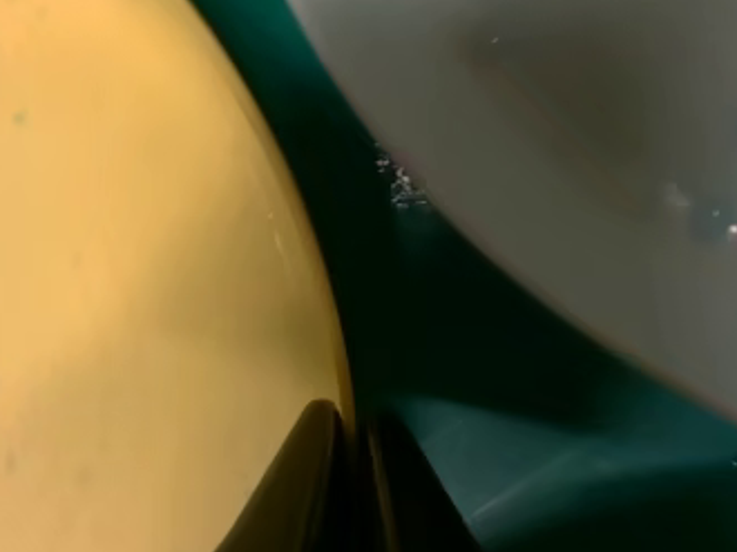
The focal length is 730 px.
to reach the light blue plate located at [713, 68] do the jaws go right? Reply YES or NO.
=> YES
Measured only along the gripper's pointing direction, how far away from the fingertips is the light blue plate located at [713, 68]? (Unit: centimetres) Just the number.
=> 1.1
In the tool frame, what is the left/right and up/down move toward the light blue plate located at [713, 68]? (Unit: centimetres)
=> right by 4.3, up by 4.7
